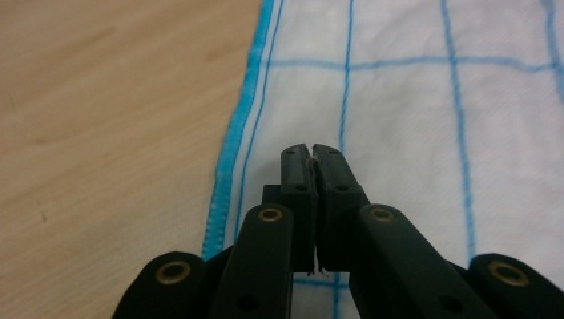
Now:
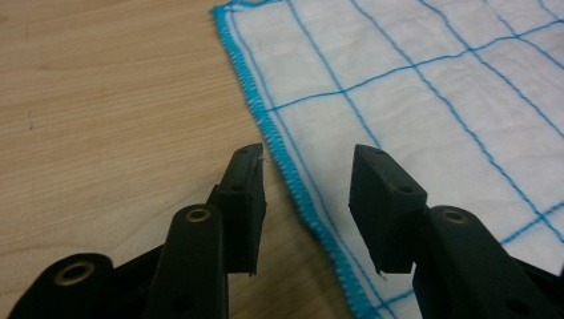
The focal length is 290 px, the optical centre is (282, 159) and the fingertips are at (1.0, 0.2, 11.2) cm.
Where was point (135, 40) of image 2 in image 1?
[126, 84]
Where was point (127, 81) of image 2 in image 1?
[129, 139]
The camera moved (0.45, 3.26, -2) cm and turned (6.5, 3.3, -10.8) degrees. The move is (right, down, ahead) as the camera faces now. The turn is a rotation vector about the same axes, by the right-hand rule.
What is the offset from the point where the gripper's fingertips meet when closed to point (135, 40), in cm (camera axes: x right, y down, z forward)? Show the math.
Match in image 1: (126, 84)
Lens distortion: small
With the camera's turn undone = (126, 84) rotated by (-6.5, -3.3, 10.8) degrees = (123, 87)
Shift in y = 87 - 40 = 47 px
Pixels from centre = 87 - 159 = -72 px
Depth = (focal length * move down - pixels from centre * move ahead) / shift = (290 * 3.26 - (-72) * (-2)) / 47 = (945.4 - 144) / 47 = 801.4 / 47 = 17.1 cm
Right of the camera ~ -8.8 cm
Down from the camera ~ -7.1 cm
From the fingertips = (right, down, depth) - fingertips = (-8.8, -7.1, 17.1) - (1.0, 0.2, 11.2) = (-9.8, -7.3, 5.9) cm
Would the fingertips close on that exact spot? no
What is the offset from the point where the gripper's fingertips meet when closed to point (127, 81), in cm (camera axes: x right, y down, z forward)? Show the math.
Match in image 1: (129, 139)
Lens distortion: small
With the camera's turn undone = (129, 139) rotated by (-6.5, -3.3, 10.8) degrees = (112, 141)
Shift in y = 141 - 81 = 60 px
Pixels from centre = 141 - 159 = -18 px
Depth = (focal length * move down - pixels from centre * move ahead) / shift = (290 * 3.26 - (-18) * (-2)) / 60 = (945.4 - 36) / 60 = 909.4 / 60 = 15.2 cm
Right of the camera = (x - centre x) * depth / focal length = (127 - 282) * 15.2 / 290 = -8.1 cm
Down from the camera = (y - centre y) * depth / focal length = (81 - 159) * 15.2 / 290 = -4.1 cm
From the fingertips = (right, down, depth) - fingertips = (-8.1, -4.1, 15.2) - (1.0, 0.2, 11.2) = (-9.1, -4.3, 4.0) cm
Would the fingertips close on that exact spot? no
